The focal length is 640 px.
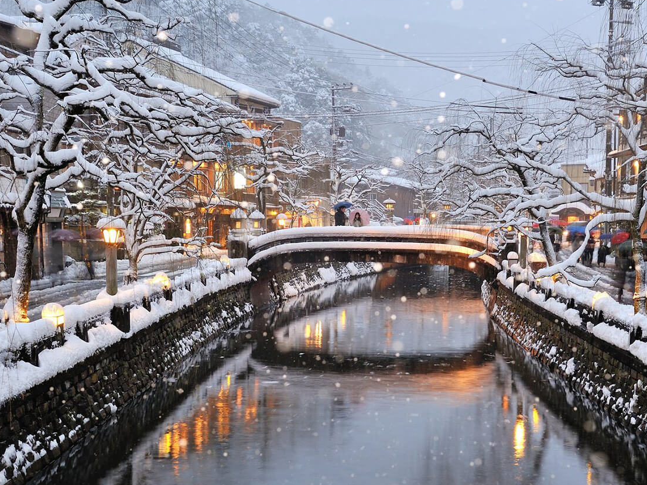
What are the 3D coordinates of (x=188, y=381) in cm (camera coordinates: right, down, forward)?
(-399, 413, 1881)

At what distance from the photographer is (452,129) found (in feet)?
64.7

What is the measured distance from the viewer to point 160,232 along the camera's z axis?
38565 mm

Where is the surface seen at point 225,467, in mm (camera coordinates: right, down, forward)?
(-1964, 4483, 12705)

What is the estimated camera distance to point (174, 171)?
22.4 metres

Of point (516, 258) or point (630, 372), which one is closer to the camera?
point (630, 372)

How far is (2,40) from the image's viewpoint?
2929cm

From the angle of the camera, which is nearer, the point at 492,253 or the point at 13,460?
the point at 13,460

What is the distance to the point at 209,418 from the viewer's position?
51.4ft

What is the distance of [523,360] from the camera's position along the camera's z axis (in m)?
22.0

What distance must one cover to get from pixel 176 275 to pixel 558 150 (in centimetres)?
1726

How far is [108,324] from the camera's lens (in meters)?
15.4

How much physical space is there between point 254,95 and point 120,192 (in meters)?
25.1

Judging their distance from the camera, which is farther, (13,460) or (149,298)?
(149,298)

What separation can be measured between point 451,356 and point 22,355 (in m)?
15.5

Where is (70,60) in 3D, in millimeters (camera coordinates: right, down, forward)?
(-3997, -2877, 9925)

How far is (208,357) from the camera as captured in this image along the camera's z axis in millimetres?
22045

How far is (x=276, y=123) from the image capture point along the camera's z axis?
46642mm

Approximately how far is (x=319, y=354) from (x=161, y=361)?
21.3 ft

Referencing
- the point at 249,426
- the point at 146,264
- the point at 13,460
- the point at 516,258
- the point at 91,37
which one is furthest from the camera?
the point at 146,264

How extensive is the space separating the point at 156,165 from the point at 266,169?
10344mm

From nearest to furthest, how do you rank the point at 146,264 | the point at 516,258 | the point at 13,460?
the point at 13,460
the point at 516,258
the point at 146,264

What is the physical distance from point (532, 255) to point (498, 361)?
587cm
